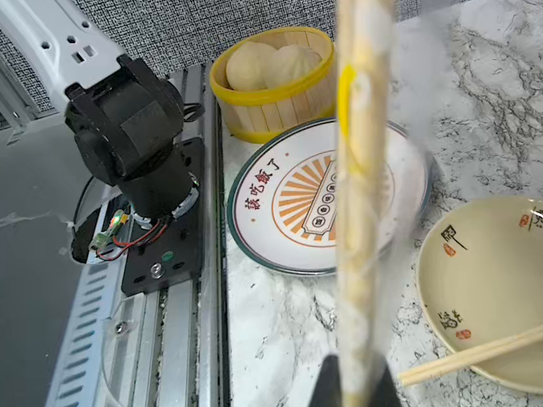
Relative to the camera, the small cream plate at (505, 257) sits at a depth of 13 inches.
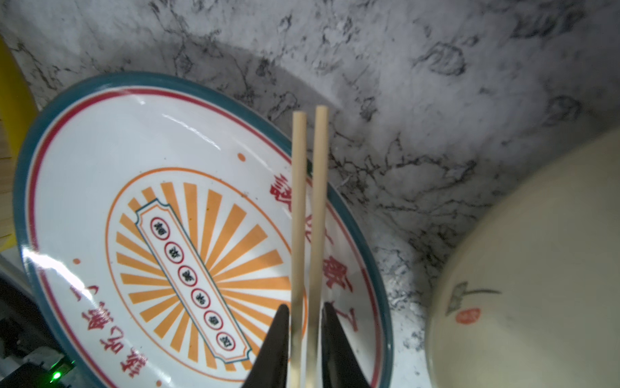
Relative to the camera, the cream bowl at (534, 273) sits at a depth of 3 inches.
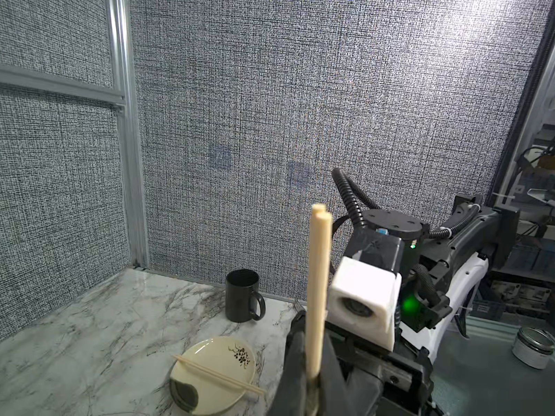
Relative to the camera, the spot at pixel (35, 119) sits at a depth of 22 inches.
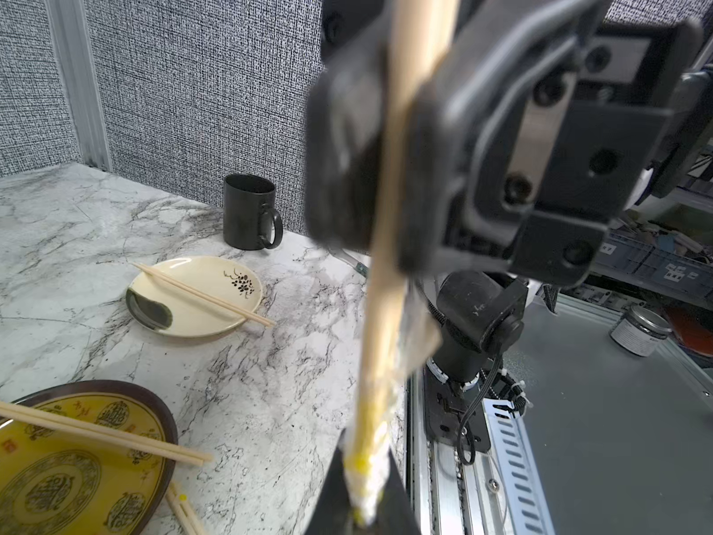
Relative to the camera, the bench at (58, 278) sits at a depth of 13 inches.
